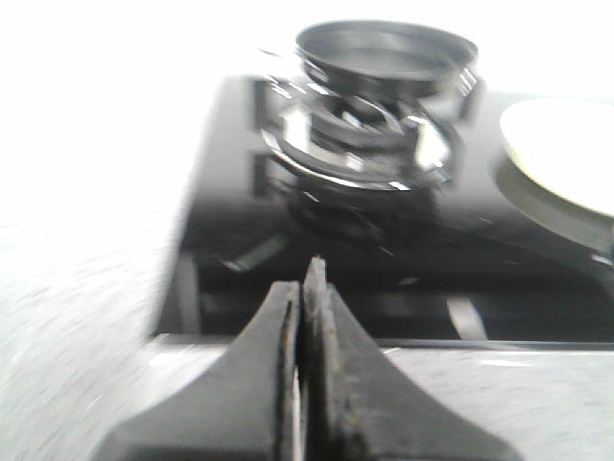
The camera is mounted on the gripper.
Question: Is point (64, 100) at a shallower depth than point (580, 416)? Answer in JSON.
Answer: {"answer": false}

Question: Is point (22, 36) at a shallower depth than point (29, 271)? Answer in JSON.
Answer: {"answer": false}

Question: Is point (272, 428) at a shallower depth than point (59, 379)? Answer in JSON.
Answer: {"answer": true}

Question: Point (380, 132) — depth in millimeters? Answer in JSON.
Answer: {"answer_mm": 389}

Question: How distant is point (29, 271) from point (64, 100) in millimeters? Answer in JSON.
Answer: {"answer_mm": 286}

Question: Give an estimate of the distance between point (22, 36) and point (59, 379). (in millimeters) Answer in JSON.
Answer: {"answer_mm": 588}

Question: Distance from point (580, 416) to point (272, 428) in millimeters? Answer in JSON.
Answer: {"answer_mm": 224}

